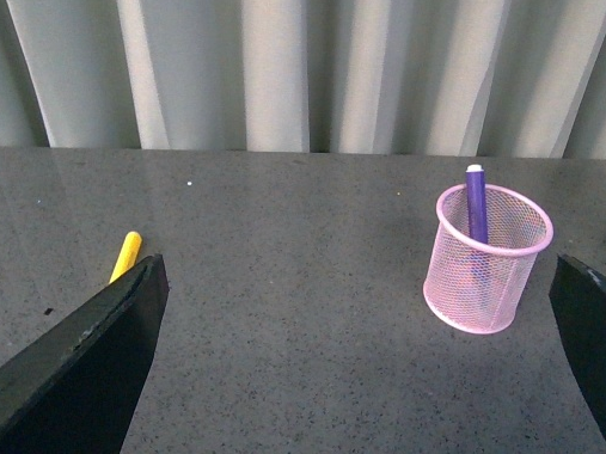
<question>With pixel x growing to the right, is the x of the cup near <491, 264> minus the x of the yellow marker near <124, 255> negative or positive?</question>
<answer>positive</answer>
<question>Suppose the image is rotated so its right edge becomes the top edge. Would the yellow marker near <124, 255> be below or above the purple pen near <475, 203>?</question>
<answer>below</answer>
